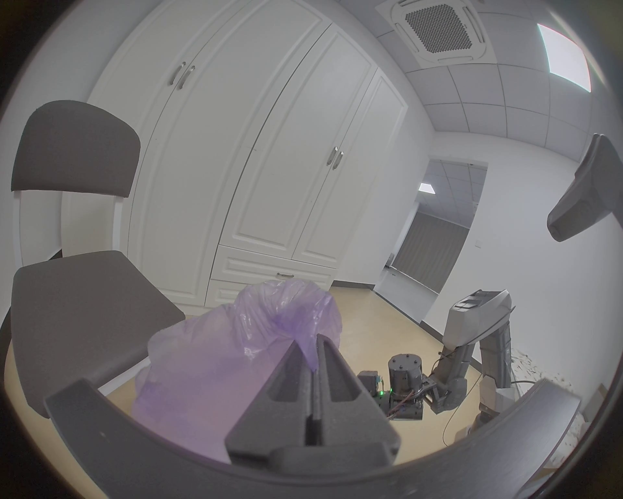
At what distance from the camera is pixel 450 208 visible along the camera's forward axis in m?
4.09

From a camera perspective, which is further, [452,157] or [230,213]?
[452,157]

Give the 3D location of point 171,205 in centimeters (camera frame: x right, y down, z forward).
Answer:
(-55.8, -17.7, 53.8)

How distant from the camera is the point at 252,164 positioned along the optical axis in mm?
643

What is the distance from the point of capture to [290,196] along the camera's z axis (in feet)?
2.60

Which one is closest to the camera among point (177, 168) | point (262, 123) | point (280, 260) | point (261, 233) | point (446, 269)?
point (177, 168)

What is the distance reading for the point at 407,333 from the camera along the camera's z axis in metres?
1.61

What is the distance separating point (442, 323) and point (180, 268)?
2.65 meters

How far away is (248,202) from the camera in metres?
0.70

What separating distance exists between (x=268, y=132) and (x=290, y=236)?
516mm

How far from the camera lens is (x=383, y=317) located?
1.81m

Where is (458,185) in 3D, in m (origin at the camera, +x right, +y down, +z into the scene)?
(3.394, -1.499, 2.946)

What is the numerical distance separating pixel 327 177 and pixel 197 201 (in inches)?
24.93

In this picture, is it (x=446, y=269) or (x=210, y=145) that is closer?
(x=210, y=145)

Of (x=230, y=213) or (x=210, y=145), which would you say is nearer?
(x=210, y=145)

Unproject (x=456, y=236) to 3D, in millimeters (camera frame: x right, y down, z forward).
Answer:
(4461, -439, 4145)

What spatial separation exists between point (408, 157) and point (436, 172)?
2042mm

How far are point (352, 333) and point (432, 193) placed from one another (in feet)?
15.95

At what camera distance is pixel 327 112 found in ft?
2.26

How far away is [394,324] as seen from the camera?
1.74 meters

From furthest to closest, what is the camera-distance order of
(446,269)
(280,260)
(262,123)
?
1. (446,269)
2. (280,260)
3. (262,123)

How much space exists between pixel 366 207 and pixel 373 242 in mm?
1243

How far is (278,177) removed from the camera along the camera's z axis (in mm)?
723
